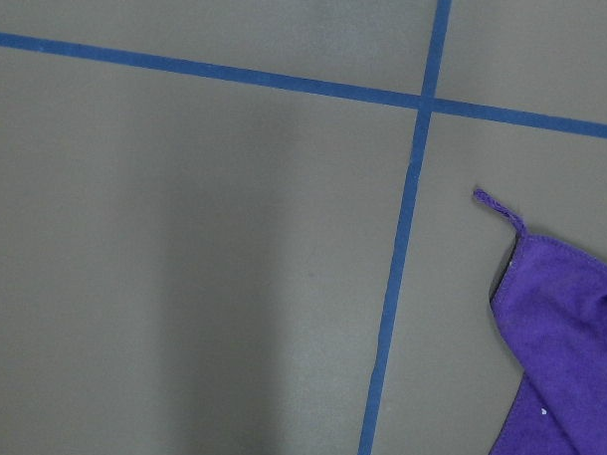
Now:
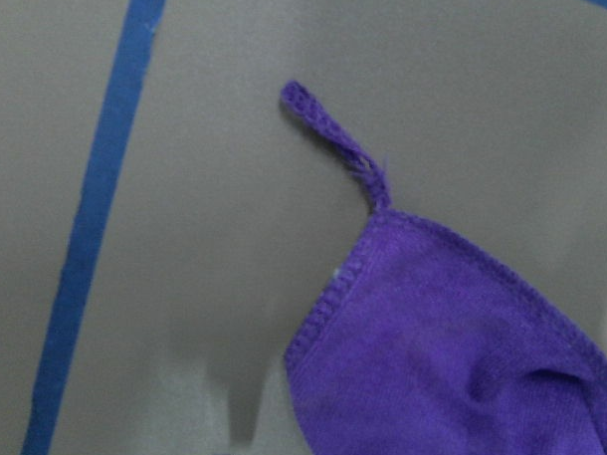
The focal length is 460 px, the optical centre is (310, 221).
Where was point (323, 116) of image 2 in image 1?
[493, 201]
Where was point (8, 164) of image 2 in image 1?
[363, 240]
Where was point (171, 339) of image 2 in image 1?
[437, 306]
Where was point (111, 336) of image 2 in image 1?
[411, 309]
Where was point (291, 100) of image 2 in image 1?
[478, 197]
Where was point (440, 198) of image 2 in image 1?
[548, 226]
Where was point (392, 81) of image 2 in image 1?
[518, 181]
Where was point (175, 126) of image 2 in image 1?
[430, 214]
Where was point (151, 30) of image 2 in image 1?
[416, 178]
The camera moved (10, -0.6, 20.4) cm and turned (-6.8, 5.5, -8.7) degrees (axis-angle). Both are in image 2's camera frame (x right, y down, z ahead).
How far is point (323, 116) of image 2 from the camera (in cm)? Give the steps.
In image 1: (493, 201)
Lens distortion: small
Corrected for the turn = (493, 201) rotated by (6.8, -5.5, 8.7) degrees = (450, 172)
Parallax in x = 450 − 323 = 127 px
Pixels from centre = 450 − 310 = 140 px
Depth = (focal length × move right − pixels from centre × move ahead) / parallax = (460 × 10 − 140 × 20.4) / 127 = (4600 − 2856) / 127 = 1744 / 127 = 13.7 cm
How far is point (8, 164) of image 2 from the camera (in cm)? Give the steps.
In image 1: (363, 240)
Lens distortion: small
Corrected for the turn = (363, 240) rotated by (6.8, -5.5, 8.7) degrees = (319, 190)
Parallax in x = 319 − 8 = 311 px
Pixels from centre = 319 − 310 = 9 px
Depth = (focal length × move right − pixels from centre × move ahead) / parallax = (460 × 10 − 9 × 20.4) / 311 = (4600 − 183.6) / 311 = 4416.4 / 311 = 14.2 cm
